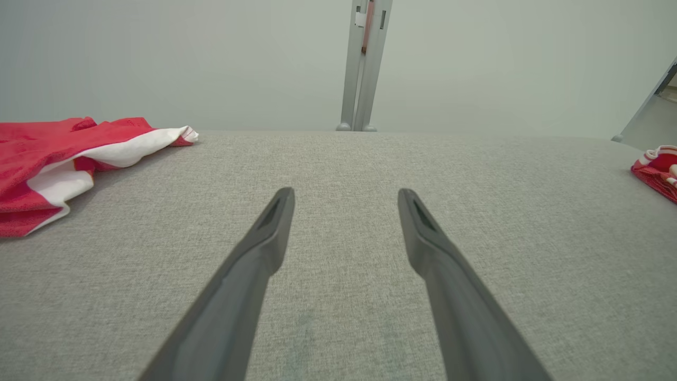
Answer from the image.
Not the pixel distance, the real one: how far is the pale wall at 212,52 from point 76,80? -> approximately 29.7 cm
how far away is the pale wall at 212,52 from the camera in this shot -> approximately 53.5 cm
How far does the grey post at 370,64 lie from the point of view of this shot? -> approximately 59.8 cm
